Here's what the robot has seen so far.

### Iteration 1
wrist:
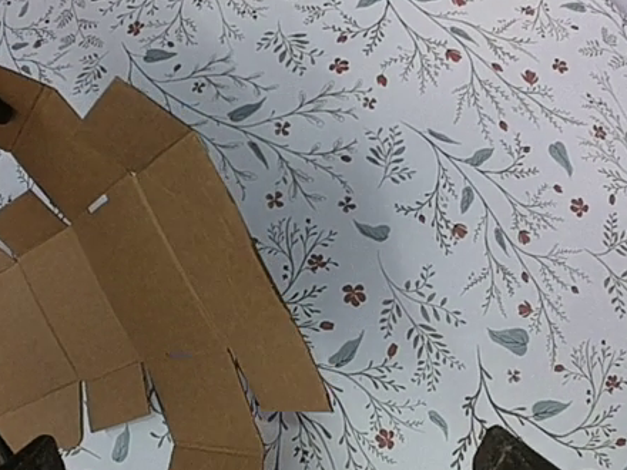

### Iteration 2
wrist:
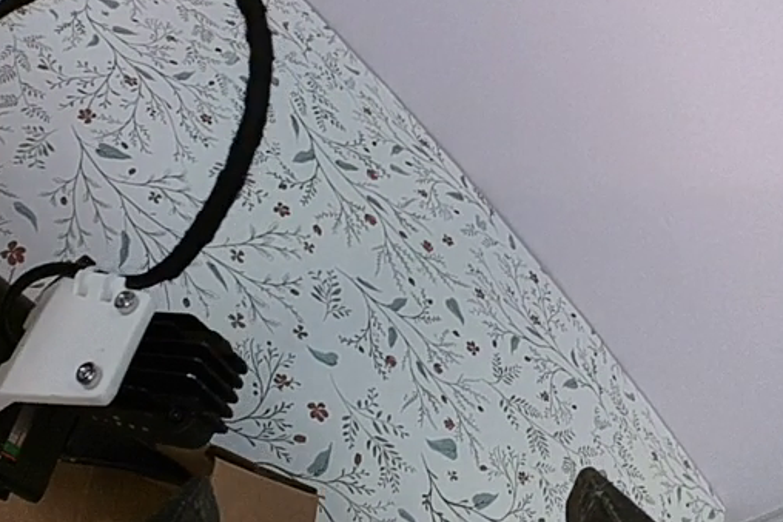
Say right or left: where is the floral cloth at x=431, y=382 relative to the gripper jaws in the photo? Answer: Right.
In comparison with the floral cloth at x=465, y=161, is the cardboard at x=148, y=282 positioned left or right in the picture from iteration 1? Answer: Left.
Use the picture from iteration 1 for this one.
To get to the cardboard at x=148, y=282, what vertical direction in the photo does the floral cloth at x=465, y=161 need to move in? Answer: Down.
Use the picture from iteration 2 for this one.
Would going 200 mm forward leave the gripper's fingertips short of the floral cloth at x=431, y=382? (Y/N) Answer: Y.
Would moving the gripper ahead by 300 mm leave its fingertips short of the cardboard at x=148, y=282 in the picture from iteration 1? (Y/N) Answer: N.
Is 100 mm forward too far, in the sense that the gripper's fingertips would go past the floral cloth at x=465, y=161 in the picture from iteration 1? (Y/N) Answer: N.
